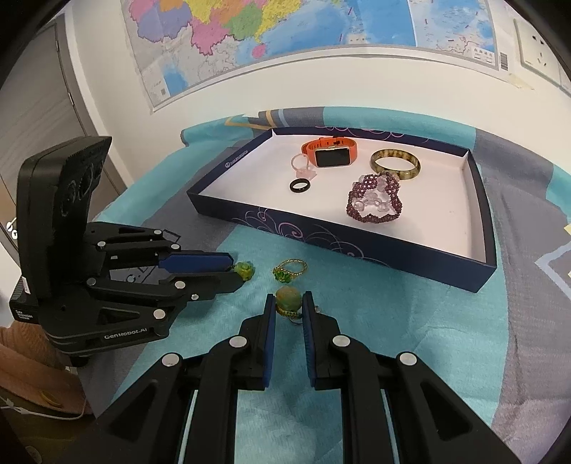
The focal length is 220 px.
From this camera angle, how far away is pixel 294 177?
250 mm

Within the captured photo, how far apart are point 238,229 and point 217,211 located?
3.3 cm

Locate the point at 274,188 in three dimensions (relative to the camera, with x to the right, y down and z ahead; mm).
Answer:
(-14, -65, 243)

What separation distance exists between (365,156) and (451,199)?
12.3cm

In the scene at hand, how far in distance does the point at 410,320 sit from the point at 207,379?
0.390 ft

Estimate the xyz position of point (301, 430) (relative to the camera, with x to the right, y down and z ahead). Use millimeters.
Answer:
(7, 101, 88)

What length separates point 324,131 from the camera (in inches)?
10.99

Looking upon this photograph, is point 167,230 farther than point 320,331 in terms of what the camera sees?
Yes

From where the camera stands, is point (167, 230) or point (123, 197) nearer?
point (167, 230)

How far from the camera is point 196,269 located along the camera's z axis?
0.164 metres

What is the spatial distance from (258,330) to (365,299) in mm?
79

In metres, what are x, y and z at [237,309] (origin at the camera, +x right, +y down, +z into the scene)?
(-0.036, 0.046, 0.152)

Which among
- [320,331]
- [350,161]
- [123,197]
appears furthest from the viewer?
[123,197]

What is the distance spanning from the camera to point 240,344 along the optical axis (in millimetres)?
77

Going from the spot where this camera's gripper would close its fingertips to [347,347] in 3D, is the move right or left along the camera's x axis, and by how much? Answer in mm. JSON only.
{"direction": "right", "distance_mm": 21}

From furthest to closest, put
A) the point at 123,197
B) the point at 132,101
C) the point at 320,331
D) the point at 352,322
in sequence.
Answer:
the point at 132,101
the point at 123,197
the point at 352,322
the point at 320,331

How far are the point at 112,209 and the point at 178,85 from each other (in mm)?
377

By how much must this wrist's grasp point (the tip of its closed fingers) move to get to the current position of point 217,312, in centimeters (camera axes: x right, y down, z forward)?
(-5.3, 1.3, 2.4)

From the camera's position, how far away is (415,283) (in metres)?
0.132

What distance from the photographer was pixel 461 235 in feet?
0.473

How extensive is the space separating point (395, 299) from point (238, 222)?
0.160 meters

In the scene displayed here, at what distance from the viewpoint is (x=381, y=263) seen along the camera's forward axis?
147 mm

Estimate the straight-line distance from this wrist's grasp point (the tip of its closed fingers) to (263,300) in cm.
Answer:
3.0

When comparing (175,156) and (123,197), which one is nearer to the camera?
(123,197)

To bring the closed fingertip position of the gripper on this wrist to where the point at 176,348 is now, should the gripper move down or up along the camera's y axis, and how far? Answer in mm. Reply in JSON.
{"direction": "down", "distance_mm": 41}

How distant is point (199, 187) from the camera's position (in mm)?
243

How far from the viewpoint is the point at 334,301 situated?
0.140 m
